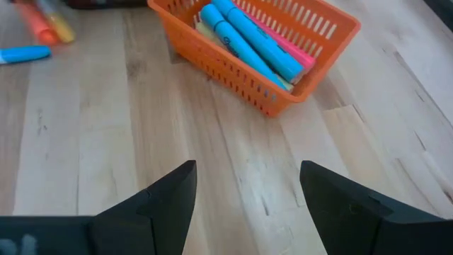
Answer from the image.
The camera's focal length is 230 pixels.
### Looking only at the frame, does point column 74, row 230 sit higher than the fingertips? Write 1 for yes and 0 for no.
0.

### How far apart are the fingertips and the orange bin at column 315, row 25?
The straight-line distance between the gripper tips and the orange bin is 179 mm.

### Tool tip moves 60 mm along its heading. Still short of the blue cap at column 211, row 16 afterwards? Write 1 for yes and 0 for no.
1

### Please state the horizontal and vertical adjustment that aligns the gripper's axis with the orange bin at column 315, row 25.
Aligning the claw with the orange bin at column 315, row 25 in the end effector's frame takes 74 mm right and 71 mm up.

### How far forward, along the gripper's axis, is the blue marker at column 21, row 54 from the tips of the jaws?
Depth-wise, along the approach, the blue marker at column 21, row 54 lies in front of the fingers by 126 mm.

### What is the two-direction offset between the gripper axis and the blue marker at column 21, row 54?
Aiming the tool tip at the blue marker at column 21, row 54 without moving forward requires 202 mm left and 46 mm up.

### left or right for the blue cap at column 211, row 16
The blue cap at column 211, row 16 lies to the gripper's left.

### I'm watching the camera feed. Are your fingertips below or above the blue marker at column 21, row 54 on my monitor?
In the photo, the fingertips are below the blue marker at column 21, row 54.

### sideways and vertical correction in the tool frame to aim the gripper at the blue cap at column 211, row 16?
To center the blue cap at column 211, row 16 on the tool axis, the gripper moves 27 mm left and 79 mm up.

